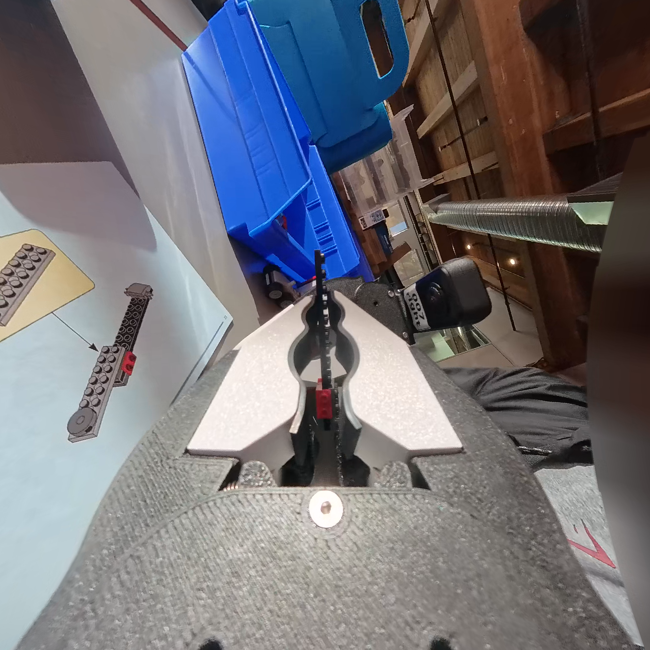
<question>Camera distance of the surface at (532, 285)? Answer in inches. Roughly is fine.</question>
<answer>153</answer>
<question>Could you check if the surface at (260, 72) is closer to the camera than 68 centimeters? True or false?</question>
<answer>True</answer>
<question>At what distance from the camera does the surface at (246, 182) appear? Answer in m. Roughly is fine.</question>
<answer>0.27</answer>
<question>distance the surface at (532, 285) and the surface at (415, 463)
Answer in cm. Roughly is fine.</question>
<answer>485</answer>
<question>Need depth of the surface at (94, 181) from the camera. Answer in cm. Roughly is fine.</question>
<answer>15</answer>
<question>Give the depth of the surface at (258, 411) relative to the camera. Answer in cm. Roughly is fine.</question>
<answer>7</answer>
